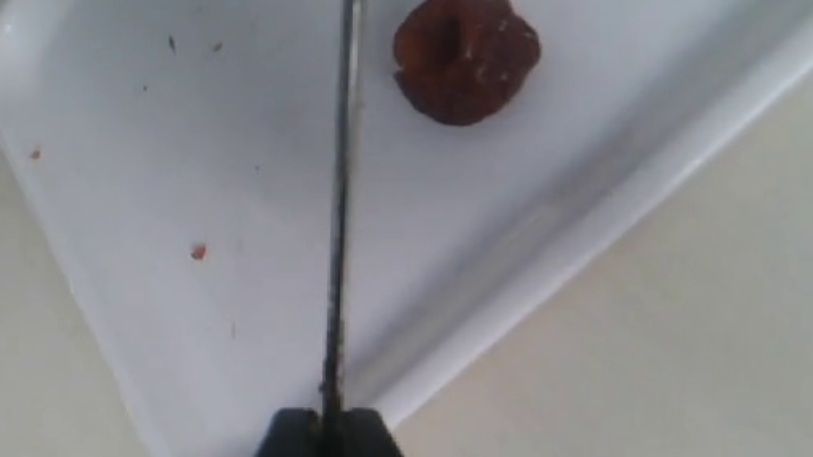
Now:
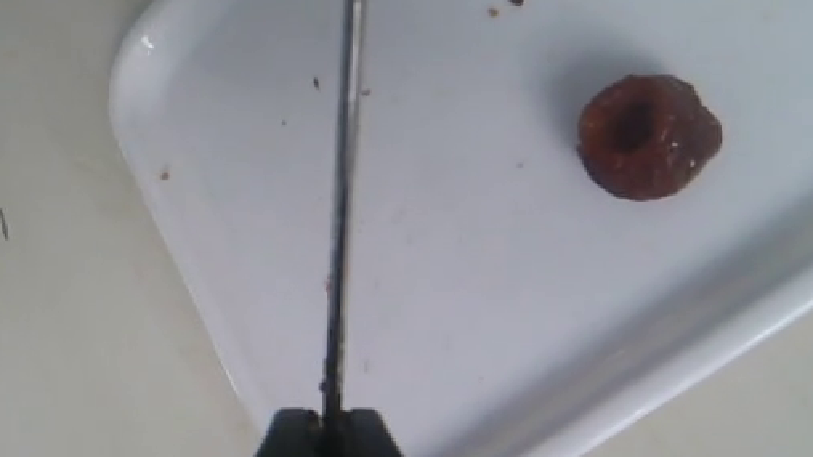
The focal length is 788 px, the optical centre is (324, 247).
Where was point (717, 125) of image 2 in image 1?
[533, 35]
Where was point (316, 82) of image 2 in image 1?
[171, 42]
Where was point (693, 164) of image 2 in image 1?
[506, 78]
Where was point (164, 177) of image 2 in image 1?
[35, 156]
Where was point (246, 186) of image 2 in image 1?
[113, 159]
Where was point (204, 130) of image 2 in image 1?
[72, 106]
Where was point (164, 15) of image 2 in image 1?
out of view
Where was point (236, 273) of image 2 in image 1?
[110, 249]
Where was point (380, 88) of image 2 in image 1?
[228, 42]
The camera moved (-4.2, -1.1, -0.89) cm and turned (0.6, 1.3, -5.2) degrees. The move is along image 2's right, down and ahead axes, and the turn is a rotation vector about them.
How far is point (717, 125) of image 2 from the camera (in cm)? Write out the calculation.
In image 1: (533, 35)
Lens distortion: small
With the camera's turn undone = (533, 35) rotated by (-0.6, -1.3, 5.2) degrees = (531, 64)
Disparity in x = 531 - 717 = -186 px
Pixels from centre = 531 - 324 = 207 px
Depth = (focal length * move right - pixels from centre * move ahead) / disparity = (788 * (-4.2) - 207 * (-0.89)) / (-186) = (-3309.6 - (-184.23)) / (-186) = -3125.37 / (-186) = 16.8 cm
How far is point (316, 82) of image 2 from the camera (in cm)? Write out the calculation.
In image 1: (171, 42)
Lens distortion: small
With the camera's turn undone = (171, 42) rotated by (-0.6, -1.3, 5.2) degrees = (172, 36)
Disparity in x = 172 - 316 = -144 px
Pixels from centre = 172 - 324 = -152 px
Depth = (focal length * move right - pixels from centre * move ahead) / disparity = (788 * (-4.2) - (-152) * (-0.89)) / (-144) = (-3309.6 - 135.28) / (-144) = -3444.88 / (-144) = 23.9 cm
